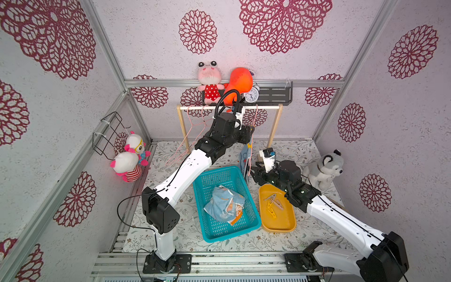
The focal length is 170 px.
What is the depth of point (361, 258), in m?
0.490
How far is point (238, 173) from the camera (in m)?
0.947
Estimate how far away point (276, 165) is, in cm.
71.0
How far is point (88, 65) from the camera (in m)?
0.717
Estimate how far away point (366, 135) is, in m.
0.848
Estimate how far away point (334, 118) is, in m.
1.080
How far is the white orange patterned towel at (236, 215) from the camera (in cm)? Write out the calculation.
Edge pixels: (232, 225), (240, 205)
True size ≈ 10.7 cm
Size in pixels = √((240 − 232)² + (225 − 205)²) = 22 px
Distance from the camera = focal length × true size ÷ size in pixels = 170 × 10.7 ÷ 22 = 82.7 cm
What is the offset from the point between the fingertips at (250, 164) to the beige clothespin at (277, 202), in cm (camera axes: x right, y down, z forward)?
16.2, 21.0, 15.6
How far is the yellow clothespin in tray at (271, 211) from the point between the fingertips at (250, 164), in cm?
30.6
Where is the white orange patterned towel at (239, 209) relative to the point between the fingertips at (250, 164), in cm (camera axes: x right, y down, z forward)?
-4.0, 23.4, 12.7
